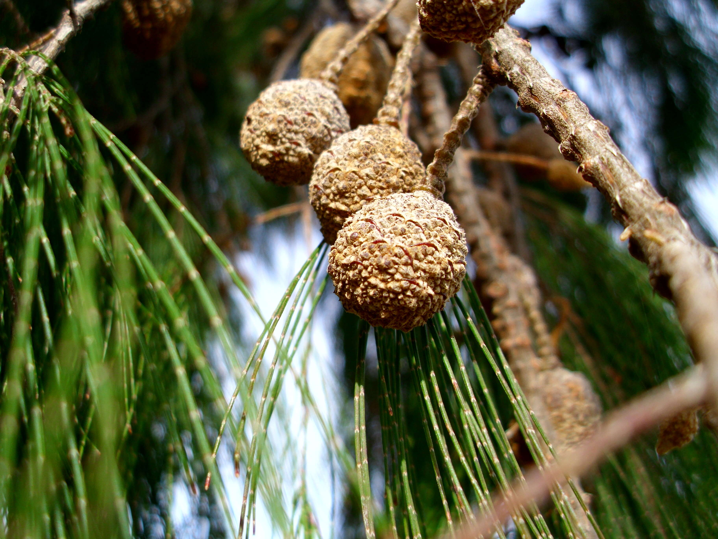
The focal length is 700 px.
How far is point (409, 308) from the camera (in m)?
0.109
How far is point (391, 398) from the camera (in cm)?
12.5
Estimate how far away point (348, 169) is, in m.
0.122
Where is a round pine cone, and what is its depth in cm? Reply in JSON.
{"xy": [399, 260], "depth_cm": 10.8}
